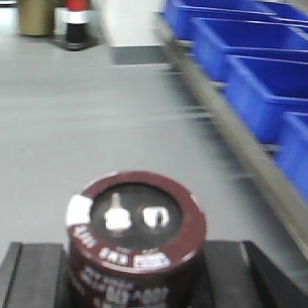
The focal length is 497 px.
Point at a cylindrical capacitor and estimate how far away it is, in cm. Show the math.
Pixel: (133, 271)
Opposite edges: (67, 273), (201, 273)
Apparent size = 201 - 67 = 134 px
Actual size ≈ 3.1 cm
Depth = focal length × actual size / apparent size = 497 × 3.1 / 134 = 11.5 cm
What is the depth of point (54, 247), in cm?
12.3
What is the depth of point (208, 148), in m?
2.12
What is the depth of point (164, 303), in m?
0.12
